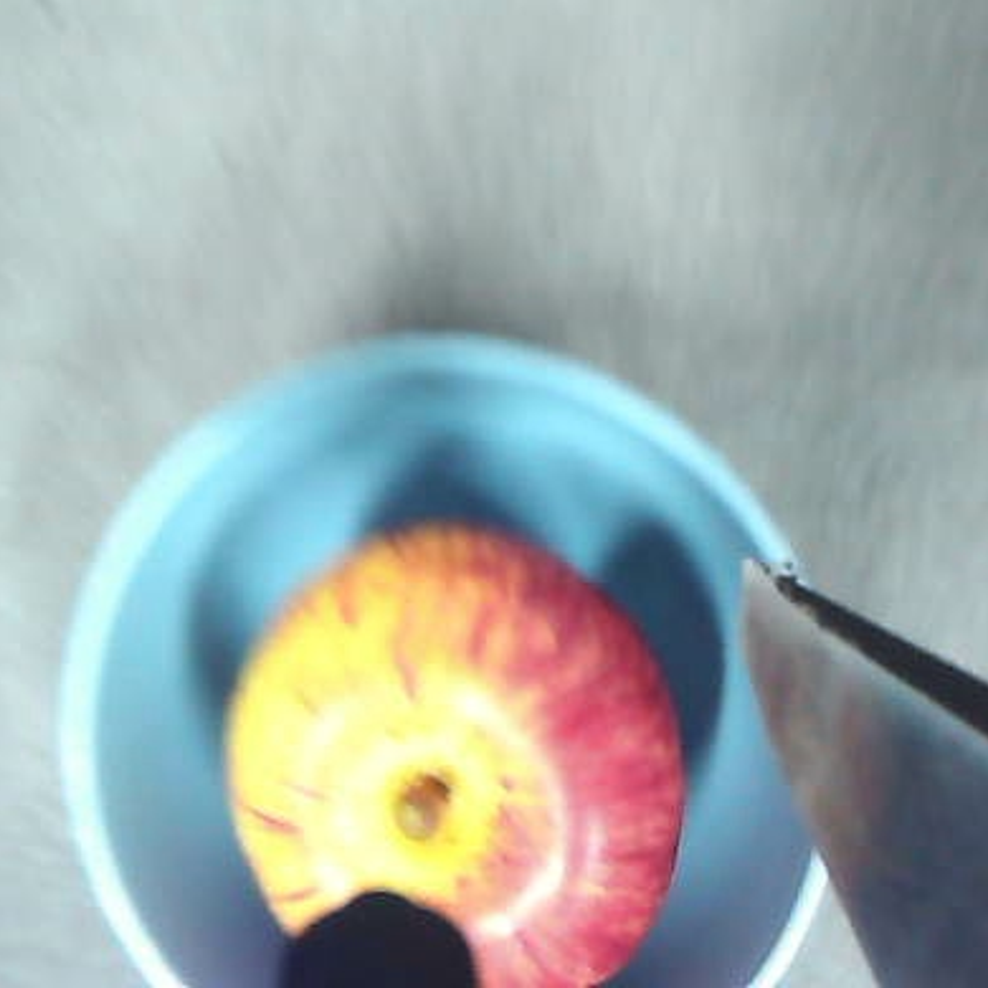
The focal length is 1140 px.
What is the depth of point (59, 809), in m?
0.244
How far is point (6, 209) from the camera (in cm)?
25.5
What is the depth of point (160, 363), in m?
0.248
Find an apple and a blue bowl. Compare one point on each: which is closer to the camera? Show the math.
Apple: pixel (459, 746), depth ≈ 16.8 cm
Blue bowl: pixel (171, 659), depth ≈ 20.8 cm
Depths: 16.8 < 20.8
Answer: apple
